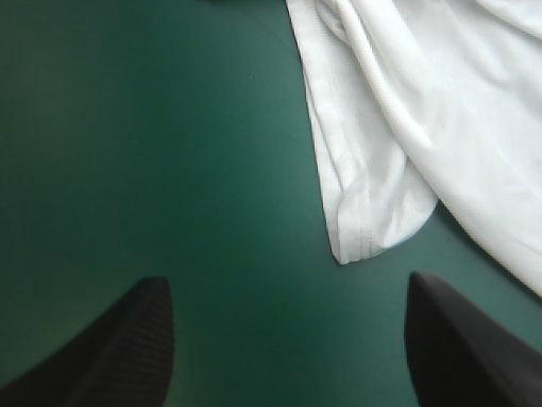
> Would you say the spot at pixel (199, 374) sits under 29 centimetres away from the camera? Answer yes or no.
No
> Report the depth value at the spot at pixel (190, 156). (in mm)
377 millimetres
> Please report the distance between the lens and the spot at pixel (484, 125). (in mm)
357 millimetres
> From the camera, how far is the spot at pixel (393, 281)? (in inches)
14.0 inches
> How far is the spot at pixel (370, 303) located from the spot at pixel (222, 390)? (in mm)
113 millimetres
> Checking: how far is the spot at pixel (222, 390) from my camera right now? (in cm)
35.6 centimetres
